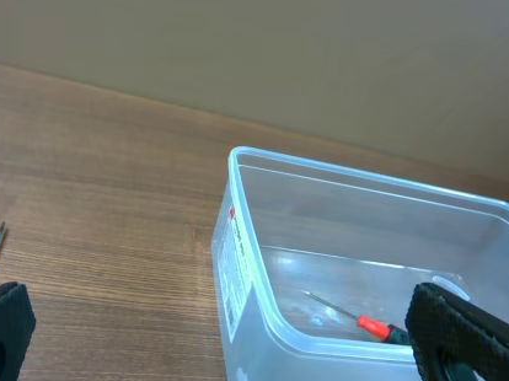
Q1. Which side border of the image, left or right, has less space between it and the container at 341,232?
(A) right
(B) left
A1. (A) right

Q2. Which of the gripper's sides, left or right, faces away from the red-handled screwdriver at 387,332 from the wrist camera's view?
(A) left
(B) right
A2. (A) left

